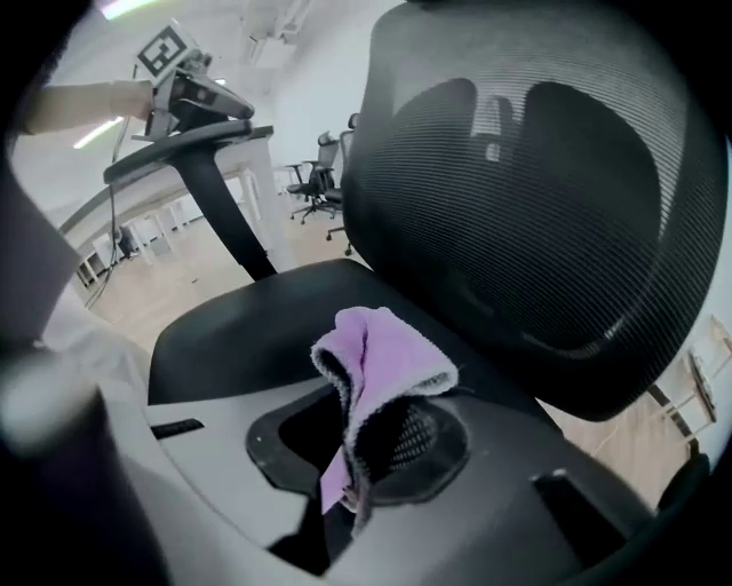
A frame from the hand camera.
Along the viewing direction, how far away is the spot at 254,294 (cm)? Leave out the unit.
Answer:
26.4
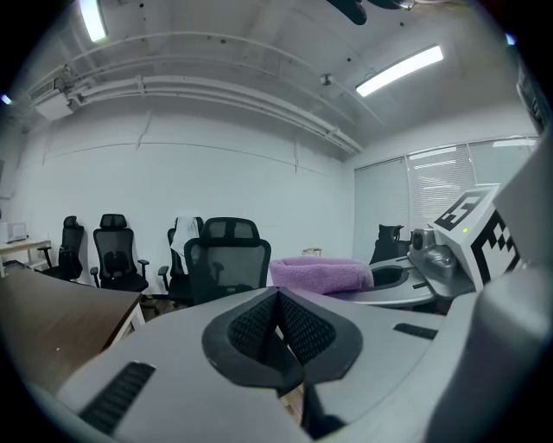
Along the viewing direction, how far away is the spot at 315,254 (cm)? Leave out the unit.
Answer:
227.7
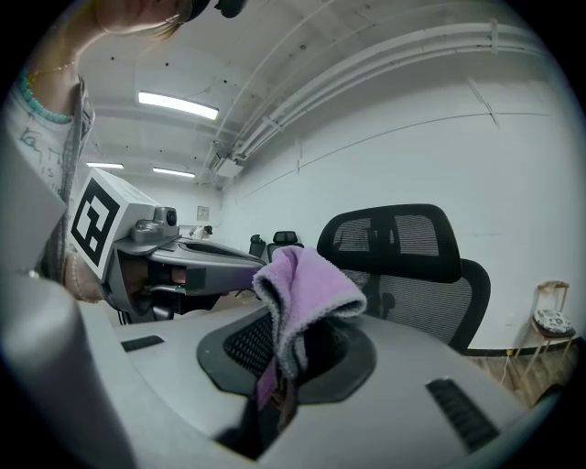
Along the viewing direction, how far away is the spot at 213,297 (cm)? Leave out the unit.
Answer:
12.2
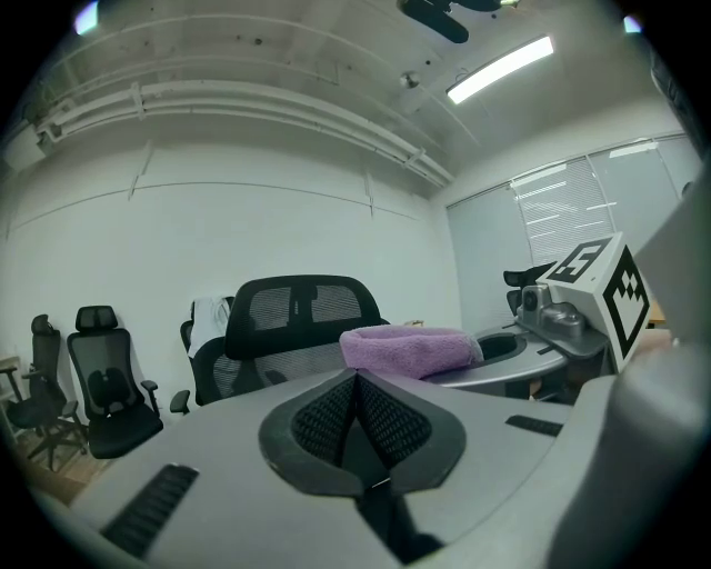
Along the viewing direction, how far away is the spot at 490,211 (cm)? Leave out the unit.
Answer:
180.6
